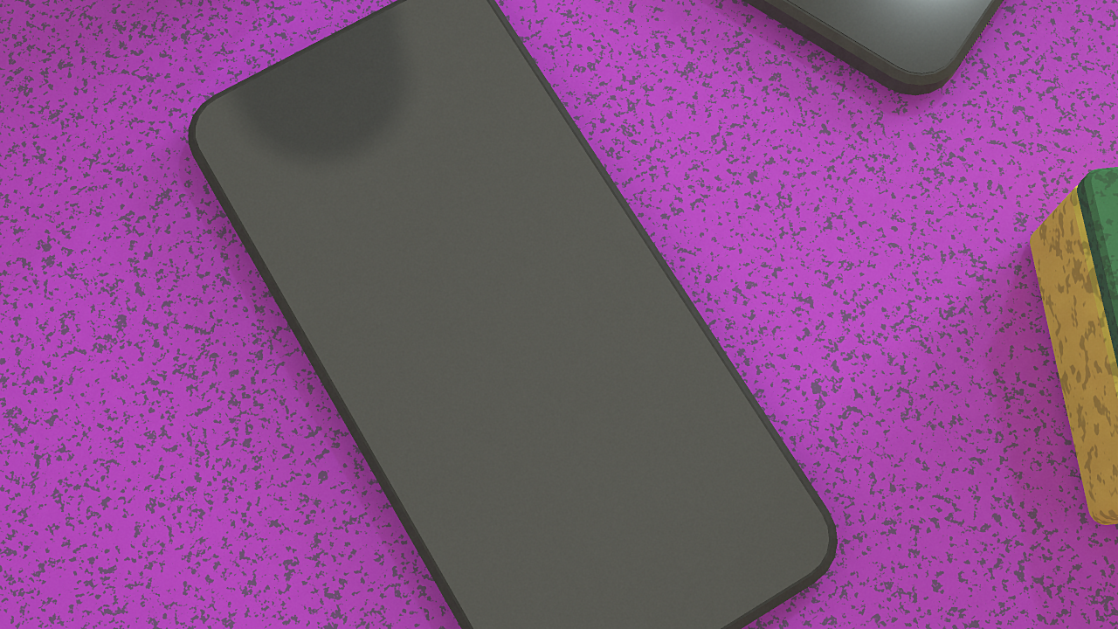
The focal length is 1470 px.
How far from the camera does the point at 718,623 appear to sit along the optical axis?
0.28 m

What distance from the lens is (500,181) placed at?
1.005 ft

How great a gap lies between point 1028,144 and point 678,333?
0.298 ft

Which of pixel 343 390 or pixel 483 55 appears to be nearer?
pixel 343 390

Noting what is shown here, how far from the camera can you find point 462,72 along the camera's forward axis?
1.029 ft

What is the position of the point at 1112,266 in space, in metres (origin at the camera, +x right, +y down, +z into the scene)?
(0.103, -0.009, 0.273)

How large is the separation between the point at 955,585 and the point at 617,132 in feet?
0.39

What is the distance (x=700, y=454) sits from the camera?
0.29m

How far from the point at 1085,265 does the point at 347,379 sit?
14.6 cm

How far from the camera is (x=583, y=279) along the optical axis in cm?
30.0

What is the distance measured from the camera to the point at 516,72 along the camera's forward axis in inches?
12.35

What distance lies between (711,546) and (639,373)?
0.122 feet

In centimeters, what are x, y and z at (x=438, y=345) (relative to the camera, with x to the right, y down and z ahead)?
(-2.4, 0.6, 29.6)

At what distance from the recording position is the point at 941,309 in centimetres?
30.8

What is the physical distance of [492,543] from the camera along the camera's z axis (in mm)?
284

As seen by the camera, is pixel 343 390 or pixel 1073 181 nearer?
pixel 343 390

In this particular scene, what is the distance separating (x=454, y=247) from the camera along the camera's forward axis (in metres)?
0.30

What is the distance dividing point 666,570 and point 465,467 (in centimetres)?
4.4

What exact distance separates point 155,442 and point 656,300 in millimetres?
106

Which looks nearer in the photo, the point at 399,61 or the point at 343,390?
the point at 343,390

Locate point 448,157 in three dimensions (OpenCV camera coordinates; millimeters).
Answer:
(-23, -33, 308)
